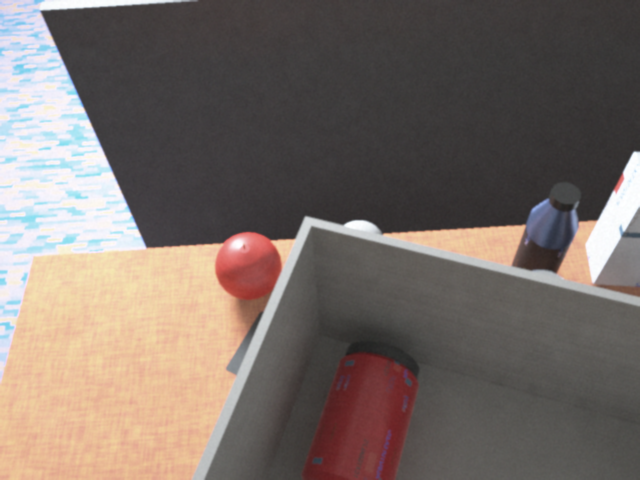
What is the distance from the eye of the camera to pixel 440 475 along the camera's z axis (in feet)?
2.17

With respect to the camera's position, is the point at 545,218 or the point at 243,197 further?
the point at 243,197

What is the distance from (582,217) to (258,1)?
2.899 feet

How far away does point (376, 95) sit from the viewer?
1108 mm

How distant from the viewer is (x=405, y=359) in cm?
65.6

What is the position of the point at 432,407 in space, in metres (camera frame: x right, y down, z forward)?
(0.124, 0.185, 0.704)

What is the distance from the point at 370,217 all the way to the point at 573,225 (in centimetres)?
71.7

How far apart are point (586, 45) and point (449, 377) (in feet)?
2.10

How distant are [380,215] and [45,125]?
1356mm

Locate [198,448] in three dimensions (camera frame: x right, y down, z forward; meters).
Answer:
(-0.131, 0.225, 0.690)

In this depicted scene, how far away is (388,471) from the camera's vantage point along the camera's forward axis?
59.9cm

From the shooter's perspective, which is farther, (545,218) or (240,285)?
(240,285)

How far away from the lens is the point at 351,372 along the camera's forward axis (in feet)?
2.12

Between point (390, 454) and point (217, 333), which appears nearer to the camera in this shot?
point (390, 454)

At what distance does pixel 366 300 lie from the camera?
66.0cm

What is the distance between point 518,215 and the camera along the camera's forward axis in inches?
55.46

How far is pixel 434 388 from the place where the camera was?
0.72 m
